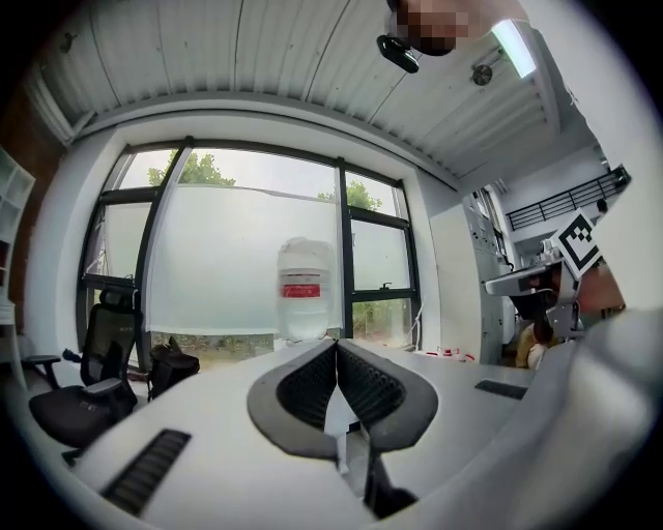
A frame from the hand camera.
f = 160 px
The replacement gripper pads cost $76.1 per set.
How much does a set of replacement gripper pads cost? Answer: $76.1
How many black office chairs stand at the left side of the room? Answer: One
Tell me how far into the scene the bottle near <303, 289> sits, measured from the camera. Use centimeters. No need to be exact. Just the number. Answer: 60
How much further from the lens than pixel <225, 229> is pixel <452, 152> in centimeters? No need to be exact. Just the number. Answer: 50
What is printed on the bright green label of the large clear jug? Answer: The label on the jug is red and white, not bright green.
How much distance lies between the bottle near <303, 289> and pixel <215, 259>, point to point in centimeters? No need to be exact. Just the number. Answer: 88
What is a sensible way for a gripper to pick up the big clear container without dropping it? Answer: Grip it firmly and keep it upright
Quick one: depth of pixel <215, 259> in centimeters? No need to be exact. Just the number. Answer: 101
